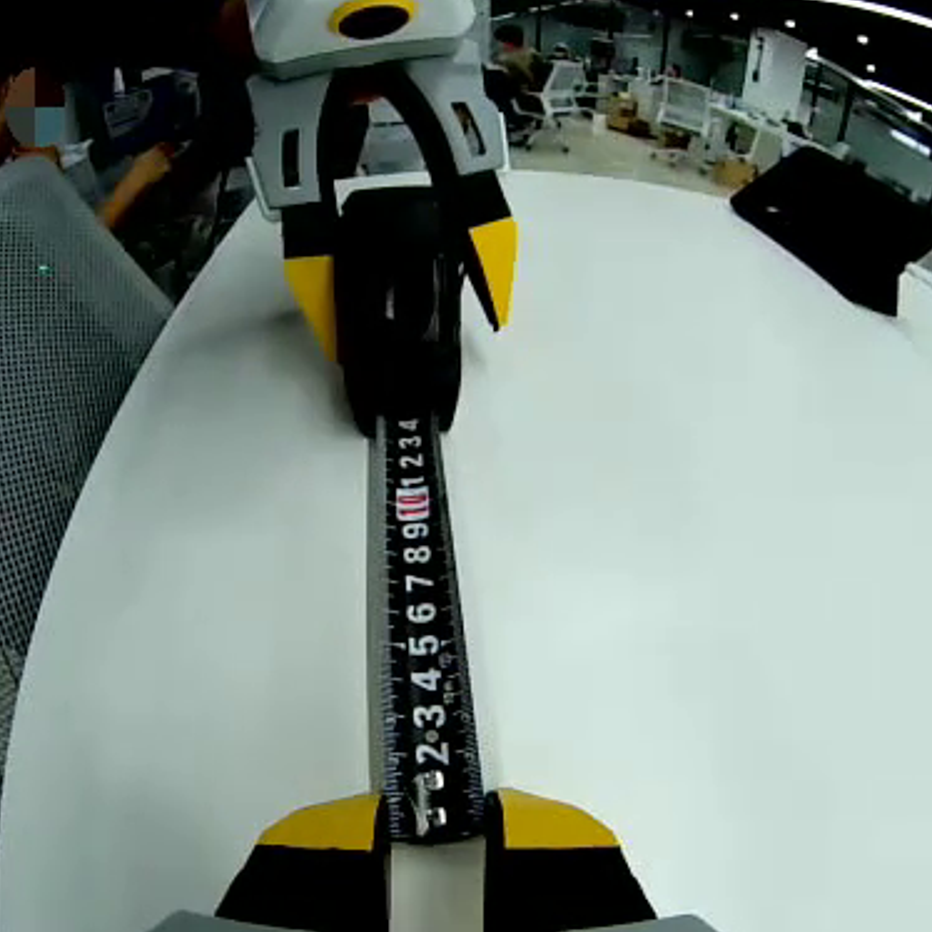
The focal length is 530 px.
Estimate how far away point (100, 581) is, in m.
0.164
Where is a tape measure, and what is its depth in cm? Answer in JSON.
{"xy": [429, 763], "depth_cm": 11.9}
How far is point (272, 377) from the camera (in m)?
0.233
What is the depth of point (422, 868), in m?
0.113
